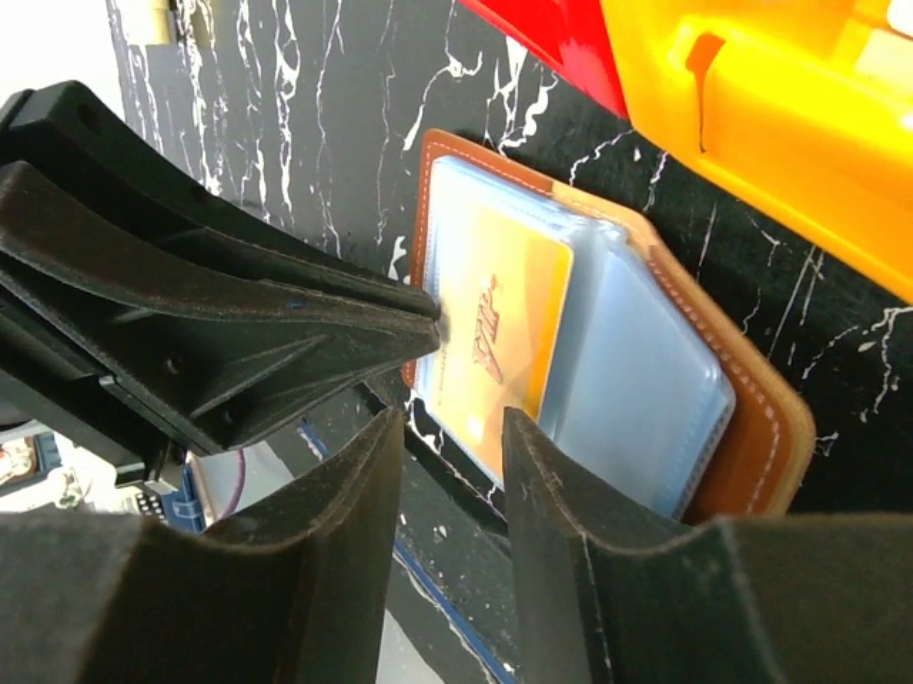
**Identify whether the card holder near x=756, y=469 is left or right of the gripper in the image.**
right

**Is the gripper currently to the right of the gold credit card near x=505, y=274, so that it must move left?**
no

